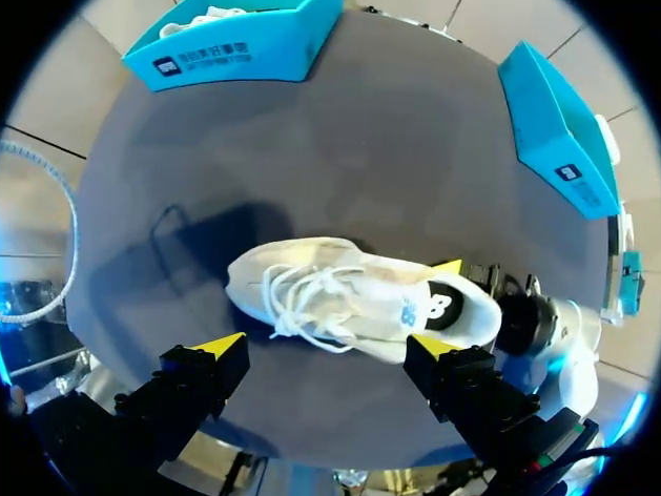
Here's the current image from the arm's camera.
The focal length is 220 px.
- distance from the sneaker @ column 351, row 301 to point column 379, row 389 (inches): 7.3
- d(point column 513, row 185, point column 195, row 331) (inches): 22.4
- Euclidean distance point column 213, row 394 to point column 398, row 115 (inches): 14.5
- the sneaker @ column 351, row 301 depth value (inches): 7.3
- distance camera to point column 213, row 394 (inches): 2.4
